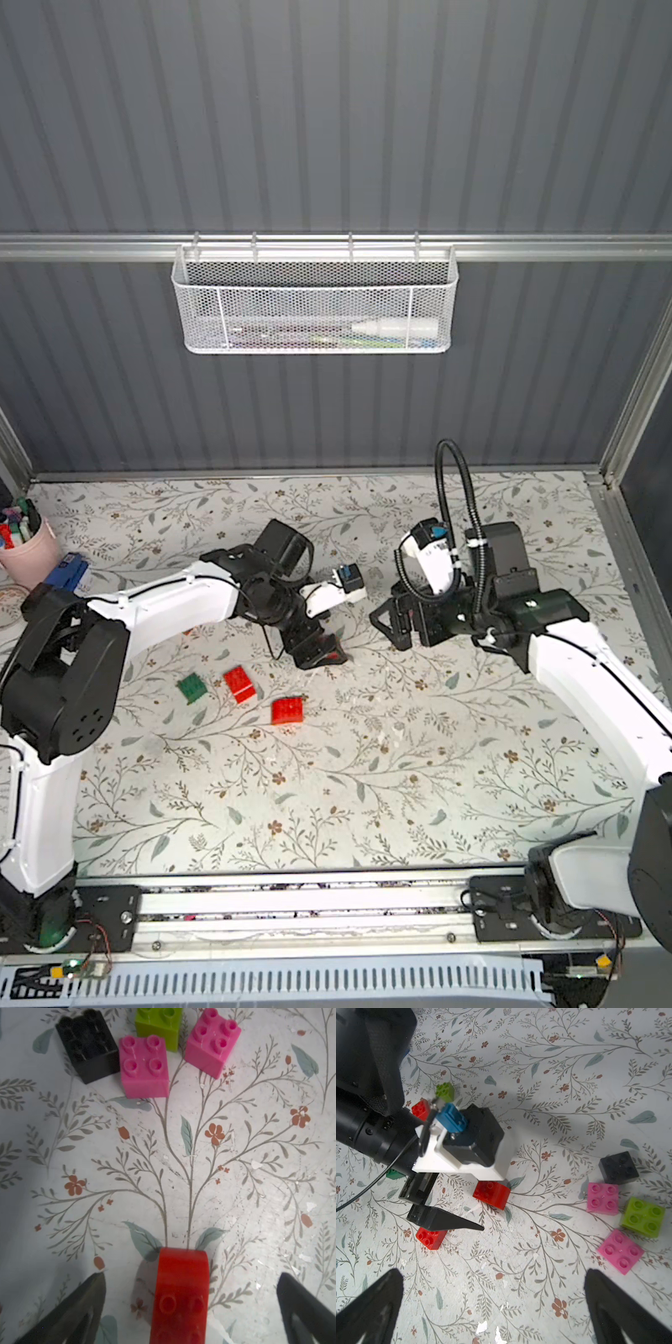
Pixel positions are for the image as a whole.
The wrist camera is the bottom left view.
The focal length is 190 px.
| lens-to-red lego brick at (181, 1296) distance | 107 millimeters |
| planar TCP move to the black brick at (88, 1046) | left: 67 millimeters / up: 103 millimeters |
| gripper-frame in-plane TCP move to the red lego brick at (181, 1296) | left: 4 millimeters / down: 18 millimeters |
